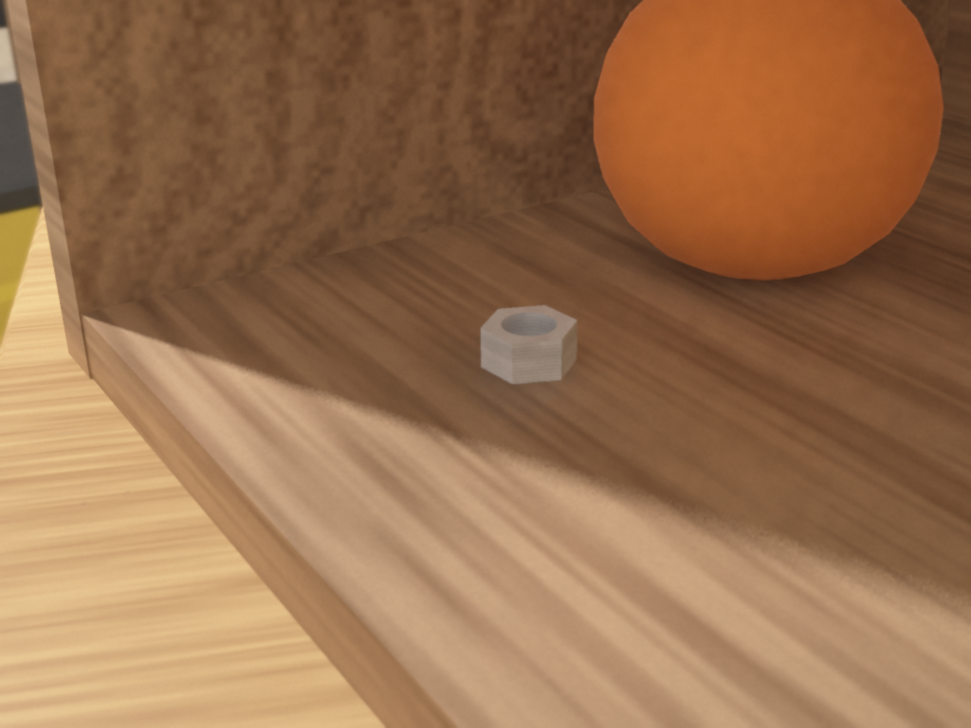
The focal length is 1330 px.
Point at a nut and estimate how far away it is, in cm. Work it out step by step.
Position in the image: (528, 353)
Edge pixels: (481, 345), (576, 345)
Span in pixels = 576 − 481 = 95 px
Actual span ≈ 1.8 cm
Distance = focal length × actual span ÷ span in pixels = 1330 × 1.8 ÷ 95 = 25.2 cm
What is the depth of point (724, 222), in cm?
26.0
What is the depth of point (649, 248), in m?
0.31
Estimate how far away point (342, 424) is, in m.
0.23
